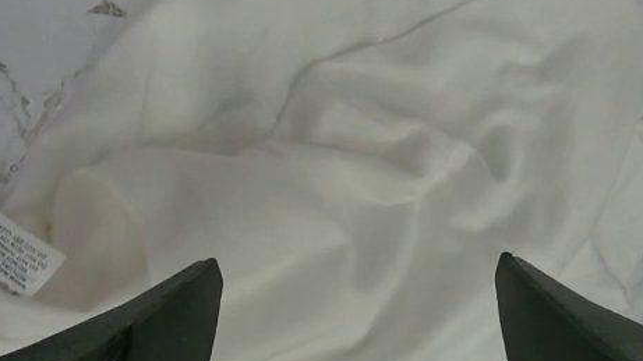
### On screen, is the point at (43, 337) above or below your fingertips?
Below.

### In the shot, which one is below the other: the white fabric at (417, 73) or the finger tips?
The finger tips.

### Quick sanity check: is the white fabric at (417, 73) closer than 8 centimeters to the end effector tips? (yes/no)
No.

